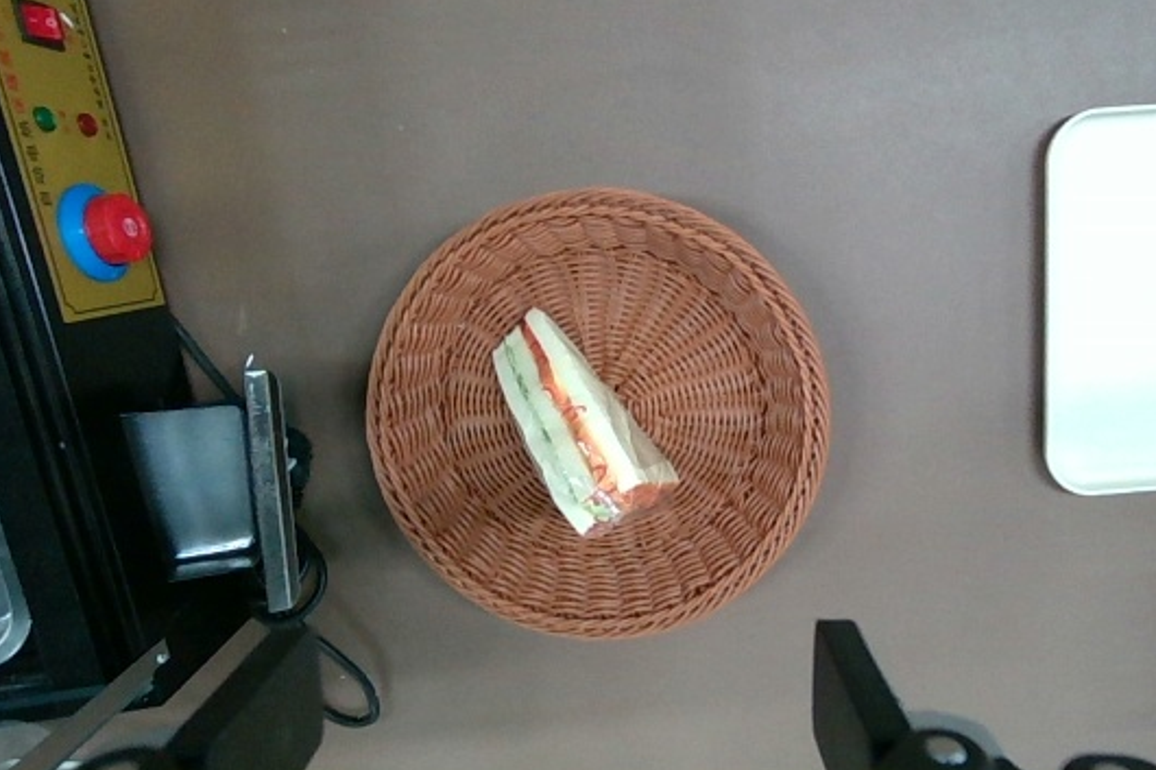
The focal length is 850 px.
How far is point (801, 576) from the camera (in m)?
0.613
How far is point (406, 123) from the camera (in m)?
0.555
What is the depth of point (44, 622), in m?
0.447
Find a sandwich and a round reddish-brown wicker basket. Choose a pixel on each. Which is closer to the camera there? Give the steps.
Sandwich: pixel (583, 428), depth ~ 48.9 cm
Round reddish-brown wicker basket: pixel (716, 286), depth ~ 55.6 cm
Comparison: 48.9 < 55.6
Answer: sandwich
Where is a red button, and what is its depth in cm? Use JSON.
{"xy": [107, 225], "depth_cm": 49.8}
